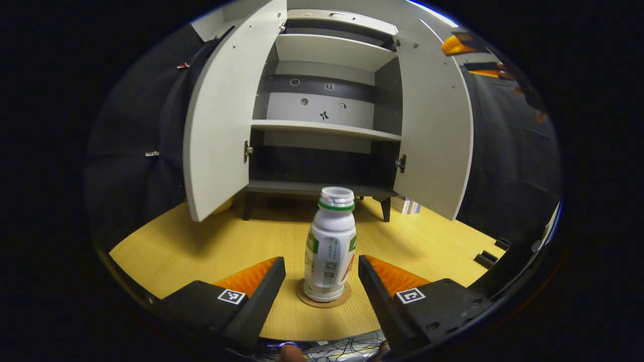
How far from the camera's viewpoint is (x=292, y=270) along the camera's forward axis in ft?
0.996

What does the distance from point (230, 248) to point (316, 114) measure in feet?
2.213

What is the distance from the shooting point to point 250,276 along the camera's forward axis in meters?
0.099

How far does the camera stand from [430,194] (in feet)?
1.138

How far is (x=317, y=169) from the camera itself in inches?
28.04

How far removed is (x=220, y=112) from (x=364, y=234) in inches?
20.69

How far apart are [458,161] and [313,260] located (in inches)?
14.28

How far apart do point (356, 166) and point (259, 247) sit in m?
0.572

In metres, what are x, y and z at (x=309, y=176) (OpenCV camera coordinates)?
(-0.045, -0.033, 0.631)

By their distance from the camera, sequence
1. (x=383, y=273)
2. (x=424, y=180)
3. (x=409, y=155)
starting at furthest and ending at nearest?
(x=409, y=155) → (x=424, y=180) → (x=383, y=273)

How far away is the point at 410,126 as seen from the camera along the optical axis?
41.1 centimetres

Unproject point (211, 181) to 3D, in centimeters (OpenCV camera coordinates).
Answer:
(-19.8, -0.5, 24.2)

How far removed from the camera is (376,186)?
0.569 metres

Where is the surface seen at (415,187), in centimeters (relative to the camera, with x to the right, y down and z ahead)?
(27.0, 1.2, 40.5)

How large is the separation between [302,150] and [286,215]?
32.3 cm

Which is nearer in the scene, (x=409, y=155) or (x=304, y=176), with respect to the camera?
(x=409, y=155)

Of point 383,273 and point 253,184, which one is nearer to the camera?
point 383,273

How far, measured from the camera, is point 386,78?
21.16 inches

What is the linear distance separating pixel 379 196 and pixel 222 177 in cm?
44.6

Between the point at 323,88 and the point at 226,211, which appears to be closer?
the point at 226,211

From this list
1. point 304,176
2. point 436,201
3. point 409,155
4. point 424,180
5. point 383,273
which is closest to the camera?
point 383,273

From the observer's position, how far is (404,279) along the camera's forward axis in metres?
0.088

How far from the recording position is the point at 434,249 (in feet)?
1.238
